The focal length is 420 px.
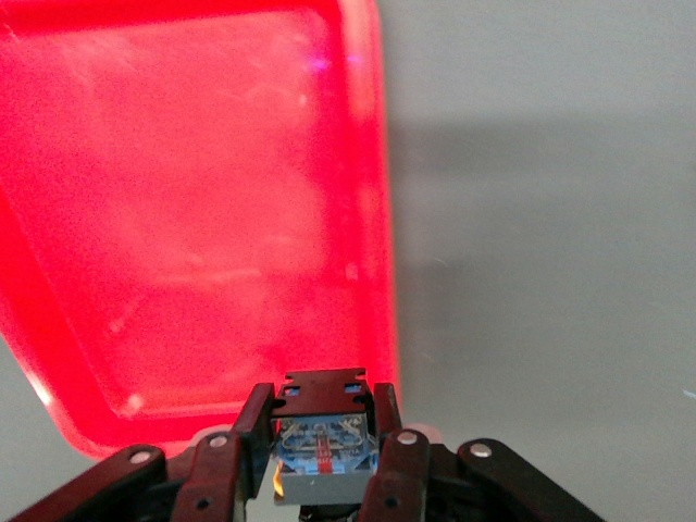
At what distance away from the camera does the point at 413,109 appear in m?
0.248

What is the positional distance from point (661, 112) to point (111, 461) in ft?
1.062

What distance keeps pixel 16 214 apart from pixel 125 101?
10.9 centimetres

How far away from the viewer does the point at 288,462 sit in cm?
14.1

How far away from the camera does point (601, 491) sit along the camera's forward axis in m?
0.423

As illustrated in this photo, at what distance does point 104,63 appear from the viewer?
23.1 cm

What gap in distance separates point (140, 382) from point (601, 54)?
1.290 ft

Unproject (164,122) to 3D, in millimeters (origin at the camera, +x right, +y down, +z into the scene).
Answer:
(-110, -85, 247)

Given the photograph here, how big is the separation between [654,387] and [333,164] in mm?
334

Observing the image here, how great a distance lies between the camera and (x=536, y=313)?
1.050 feet

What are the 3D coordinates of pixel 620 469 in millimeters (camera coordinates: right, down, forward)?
(262, 199, 407)

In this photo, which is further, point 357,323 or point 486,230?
point 357,323

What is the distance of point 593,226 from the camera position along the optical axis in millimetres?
288

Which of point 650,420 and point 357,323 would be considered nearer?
point 357,323

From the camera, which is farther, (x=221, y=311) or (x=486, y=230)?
(x=221, y=311)

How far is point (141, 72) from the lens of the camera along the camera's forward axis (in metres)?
0.234

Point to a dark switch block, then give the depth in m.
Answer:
(321, 440), 0.139 m

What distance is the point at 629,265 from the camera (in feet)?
0.994
